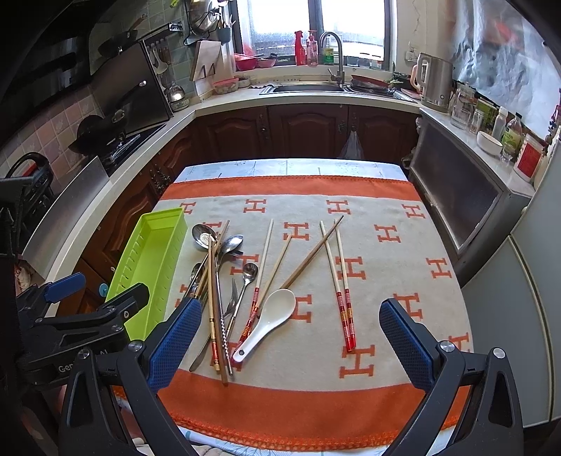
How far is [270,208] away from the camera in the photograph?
0.446m

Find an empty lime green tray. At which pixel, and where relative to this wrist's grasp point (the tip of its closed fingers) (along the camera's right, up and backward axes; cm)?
[147,262], offset (-29.4, -0.8, -24.0)

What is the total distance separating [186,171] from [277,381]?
24.67 inches

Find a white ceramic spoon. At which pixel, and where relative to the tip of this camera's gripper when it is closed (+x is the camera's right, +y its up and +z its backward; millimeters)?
[271, 316], offset (-27, -70, -164)

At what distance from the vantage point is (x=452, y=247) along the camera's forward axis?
2.081 feet

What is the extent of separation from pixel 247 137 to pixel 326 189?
67.0cm

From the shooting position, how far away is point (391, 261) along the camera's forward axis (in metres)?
0.344

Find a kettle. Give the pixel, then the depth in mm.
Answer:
(433, 82), 652 mm

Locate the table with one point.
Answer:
(287, 166)

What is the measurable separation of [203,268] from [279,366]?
0.673ft

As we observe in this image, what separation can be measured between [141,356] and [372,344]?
0.917ft

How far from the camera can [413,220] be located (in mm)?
406

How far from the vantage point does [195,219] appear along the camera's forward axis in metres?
0.443

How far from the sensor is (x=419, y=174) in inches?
34.43

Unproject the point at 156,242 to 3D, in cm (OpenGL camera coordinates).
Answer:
(-29.0, -0.2, -40.4)

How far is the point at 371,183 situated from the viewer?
491 mm

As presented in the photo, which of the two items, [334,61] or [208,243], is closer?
[208,243]

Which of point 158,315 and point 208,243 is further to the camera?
point 208,243

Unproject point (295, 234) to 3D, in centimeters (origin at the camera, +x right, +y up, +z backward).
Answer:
(1.0, 1.2, -39.7)

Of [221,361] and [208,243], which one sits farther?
[208,243]

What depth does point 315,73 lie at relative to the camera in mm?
1084
